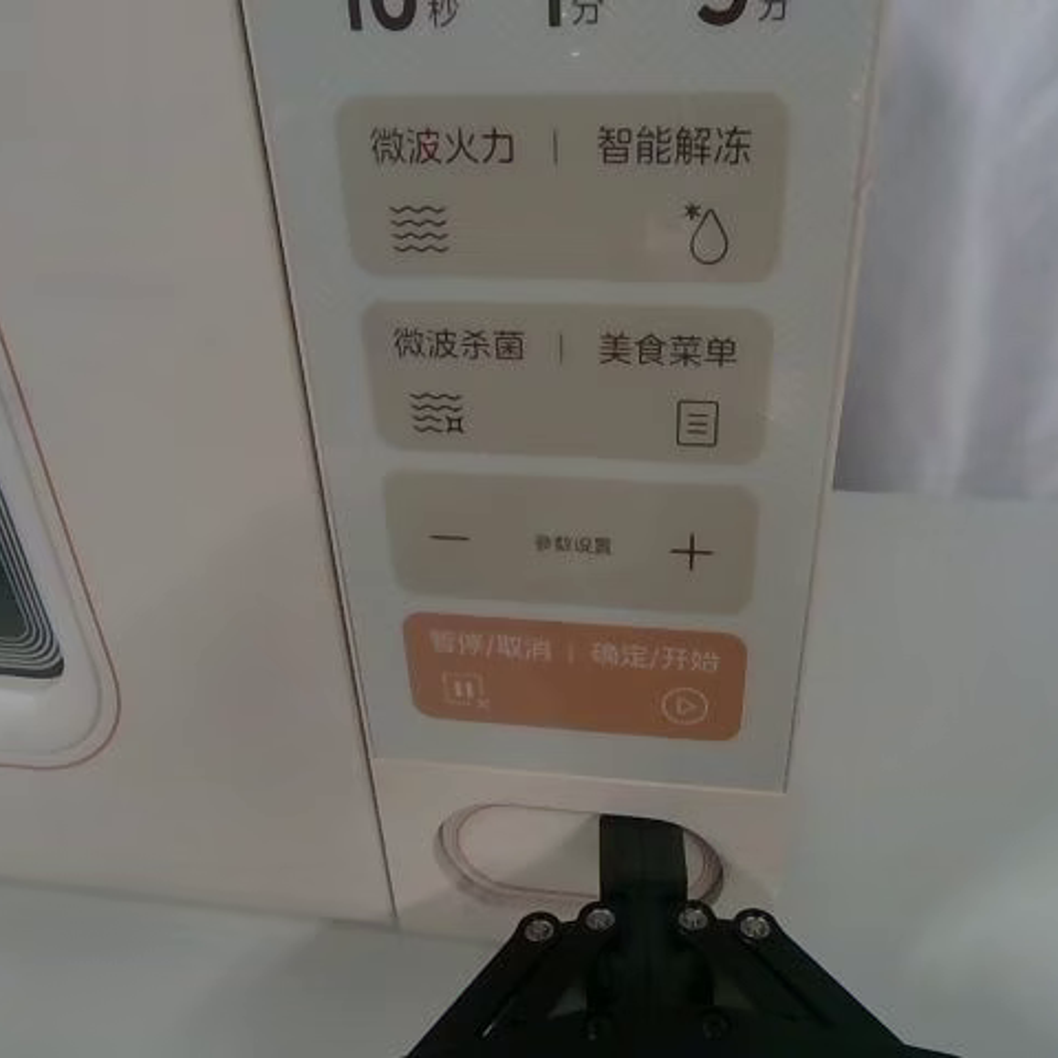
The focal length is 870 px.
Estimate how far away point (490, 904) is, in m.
0.184
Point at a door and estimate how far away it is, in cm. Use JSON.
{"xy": [102, 441], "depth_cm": 14.2}
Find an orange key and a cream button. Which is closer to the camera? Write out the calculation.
Orange key: at (571, 682), depth ≈ 15.1 cm
Cream button: at (521, 847), depth ≈ 17.4 cm
Compare the depths: 15.1 < 17.4
Answer: orange key
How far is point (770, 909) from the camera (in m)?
0.178
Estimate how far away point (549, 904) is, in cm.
18.3
